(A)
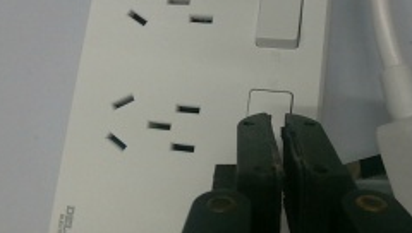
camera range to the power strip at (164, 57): 129 millimeters
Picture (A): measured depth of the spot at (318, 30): 117 millimeters
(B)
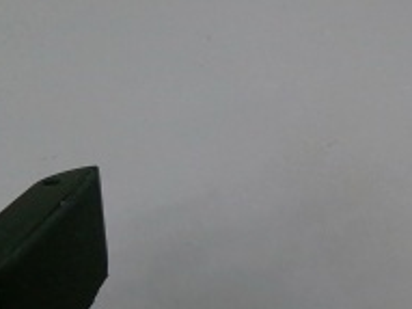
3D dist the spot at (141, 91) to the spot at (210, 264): 82 millimeters
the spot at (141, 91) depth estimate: 200 millimeters
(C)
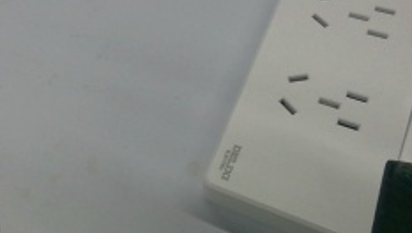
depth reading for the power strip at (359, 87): 163 millimeters
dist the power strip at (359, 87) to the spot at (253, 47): 59 millimeters
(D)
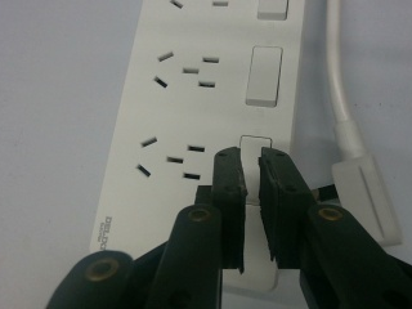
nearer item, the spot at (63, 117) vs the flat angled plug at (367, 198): The flat angled plug at (367, 198)
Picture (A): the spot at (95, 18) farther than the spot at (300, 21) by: 20 millimeters
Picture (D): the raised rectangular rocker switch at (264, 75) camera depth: 127 millimeters
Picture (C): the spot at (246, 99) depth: 162 millimeters
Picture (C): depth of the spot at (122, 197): 168 millimeters
